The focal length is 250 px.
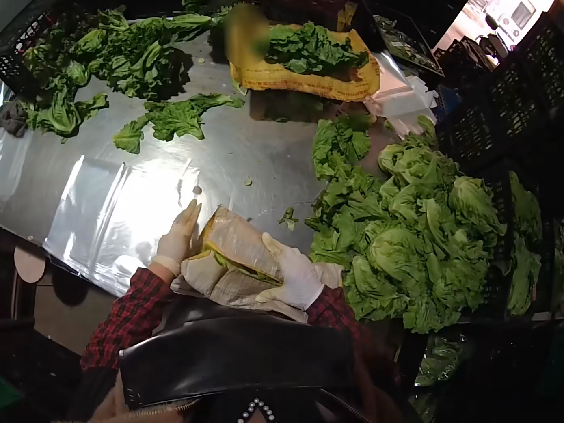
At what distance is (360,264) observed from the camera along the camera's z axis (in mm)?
639

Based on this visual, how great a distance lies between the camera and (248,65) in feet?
2.162

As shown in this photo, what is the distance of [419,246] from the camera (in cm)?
59.1

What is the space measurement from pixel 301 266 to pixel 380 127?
689 mm

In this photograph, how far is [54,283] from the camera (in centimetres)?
108.5

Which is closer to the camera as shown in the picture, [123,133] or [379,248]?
[379,248]

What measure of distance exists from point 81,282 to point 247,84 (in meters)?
1.433

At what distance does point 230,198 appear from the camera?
66.9cm

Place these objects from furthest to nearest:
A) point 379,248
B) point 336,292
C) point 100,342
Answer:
point 379,248
point 336,292
point 100,342

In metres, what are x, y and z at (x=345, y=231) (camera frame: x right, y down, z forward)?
(0.171, 0.055, 0.658)

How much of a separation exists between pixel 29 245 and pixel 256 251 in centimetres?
118.5

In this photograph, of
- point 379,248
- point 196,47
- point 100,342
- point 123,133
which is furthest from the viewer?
point 196,47

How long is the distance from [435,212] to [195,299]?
0.655 meters

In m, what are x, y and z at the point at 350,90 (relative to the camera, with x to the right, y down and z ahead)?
(0.229, -0.373, 0.706)

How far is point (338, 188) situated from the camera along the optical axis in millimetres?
651

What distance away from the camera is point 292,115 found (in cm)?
78.7

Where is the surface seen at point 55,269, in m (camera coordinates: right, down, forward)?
(-1.397, 0.405, 1.061)

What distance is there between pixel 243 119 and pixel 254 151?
0.119 m

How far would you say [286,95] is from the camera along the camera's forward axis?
2.522 ft

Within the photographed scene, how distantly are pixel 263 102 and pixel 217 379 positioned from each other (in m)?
0.758

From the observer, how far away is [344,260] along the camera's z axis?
65.0 centimetres

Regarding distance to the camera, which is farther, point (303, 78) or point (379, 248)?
point (303, 78)

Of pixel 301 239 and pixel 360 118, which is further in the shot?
pixel 360 118
